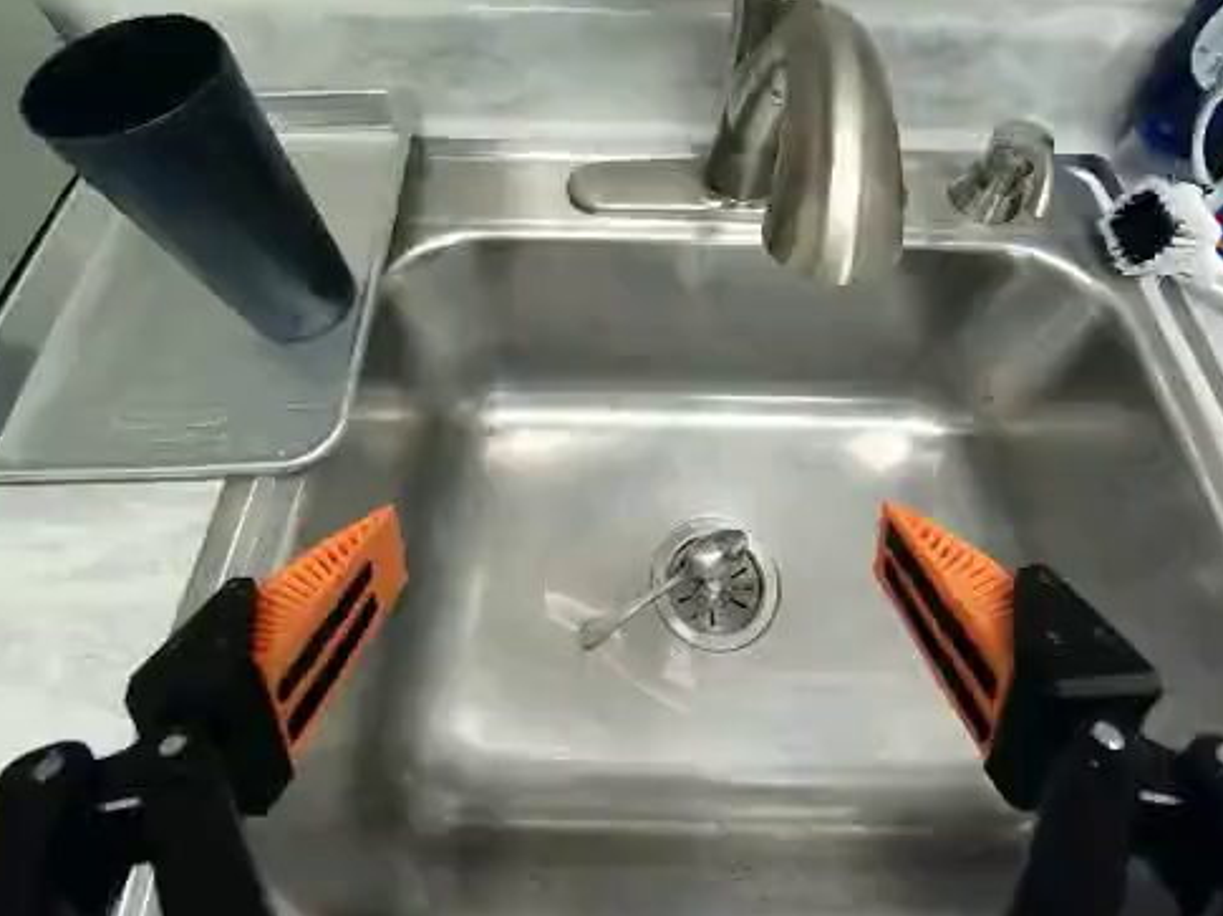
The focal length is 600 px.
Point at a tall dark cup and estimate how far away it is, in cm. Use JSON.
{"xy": [210, 187], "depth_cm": 27.0}
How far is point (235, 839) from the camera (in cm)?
8.8
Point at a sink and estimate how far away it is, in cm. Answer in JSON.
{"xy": [561, 748], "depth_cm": 45.0}
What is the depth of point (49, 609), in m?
0.312
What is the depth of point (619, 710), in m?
0.467
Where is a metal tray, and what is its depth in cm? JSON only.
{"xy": [132, 422], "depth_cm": 34.7}
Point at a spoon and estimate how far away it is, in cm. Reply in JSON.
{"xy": [674, 586], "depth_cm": 50.1}
